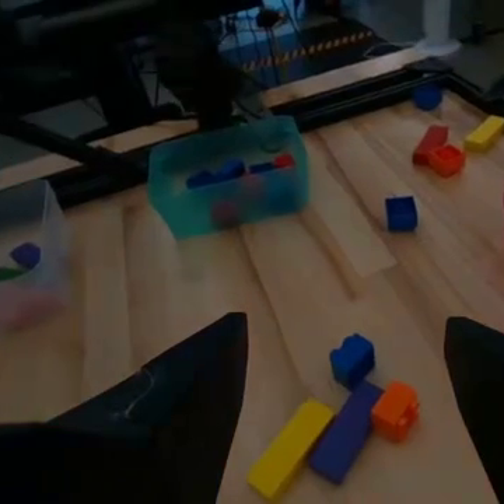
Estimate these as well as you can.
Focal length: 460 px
> width of the small blue block seen at <347, 434>? (Unit: inches)
1.1 in
> Estimate the physical length of the small blue block seen at <347, 434> from the picture. (Unit: inches)
2.9 in
> checking depth order, the small blue block seen at <347, 434> or the teal bin nearer the camera?
the small blue block
> please estimate depth for the yellow bar seen at <272, 473>
(Unit: inches)
12.3 in
